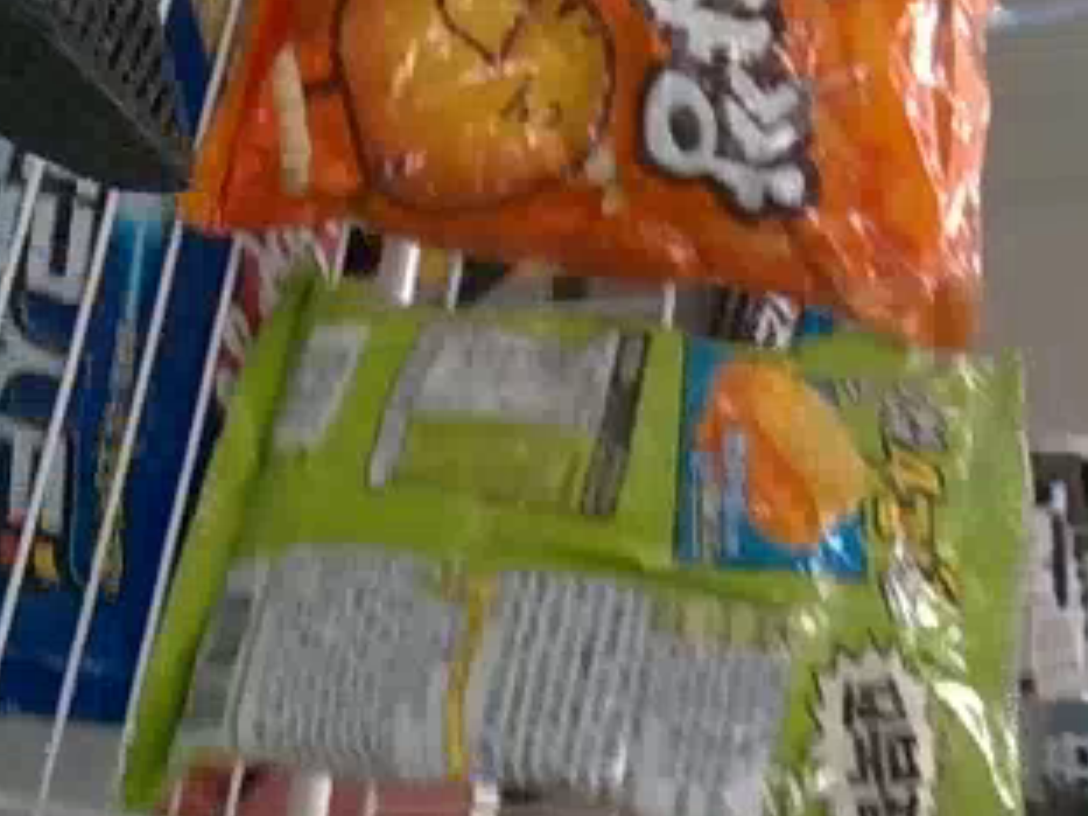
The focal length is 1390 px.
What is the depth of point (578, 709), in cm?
31.8
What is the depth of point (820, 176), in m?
0.38
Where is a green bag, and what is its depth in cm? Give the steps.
Location: (694, 583)
Edge pixels: (197, 521), (1015, 654)
Apparent span = sqrt((1015 - 197)^2 + (654 - 521)^2) = 829 px
Actual span ≈ 21.6 cm
Depth = focal length * actual span / apparent span = 1390 * 21.6 / 829 = 36.2 cm
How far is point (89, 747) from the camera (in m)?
0.38
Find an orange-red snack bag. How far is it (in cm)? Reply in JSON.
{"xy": [575, 47], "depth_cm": 37.5}
